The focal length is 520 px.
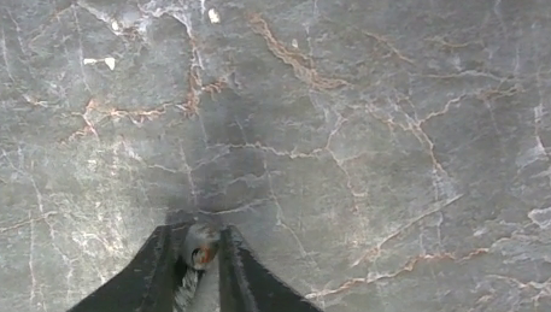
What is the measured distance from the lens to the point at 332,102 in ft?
0.487

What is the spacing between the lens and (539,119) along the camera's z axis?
0.153 metres

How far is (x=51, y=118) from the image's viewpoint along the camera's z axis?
14.3 cm

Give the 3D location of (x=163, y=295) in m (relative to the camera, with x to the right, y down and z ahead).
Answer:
(-0.022, 0.027, 0.097)

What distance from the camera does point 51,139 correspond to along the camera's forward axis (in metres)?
0.144

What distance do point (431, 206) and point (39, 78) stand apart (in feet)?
0.385

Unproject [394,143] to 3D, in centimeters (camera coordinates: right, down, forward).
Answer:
(3.2, -0.3, 15.1)

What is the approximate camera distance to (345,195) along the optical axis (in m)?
0.153

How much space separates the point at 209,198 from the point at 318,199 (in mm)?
32

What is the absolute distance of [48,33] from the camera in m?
0.140

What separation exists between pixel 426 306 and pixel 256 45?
9.1 cm

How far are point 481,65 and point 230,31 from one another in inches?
2.68

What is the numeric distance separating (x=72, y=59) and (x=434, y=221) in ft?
0.369

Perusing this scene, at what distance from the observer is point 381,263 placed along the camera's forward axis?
0.514 feet

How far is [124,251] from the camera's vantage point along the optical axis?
0.495 ft

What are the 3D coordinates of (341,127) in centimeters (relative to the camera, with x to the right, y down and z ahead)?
(1.8, -0.8, 15.0)

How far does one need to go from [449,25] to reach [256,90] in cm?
5.4

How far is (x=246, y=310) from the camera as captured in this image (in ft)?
0.284
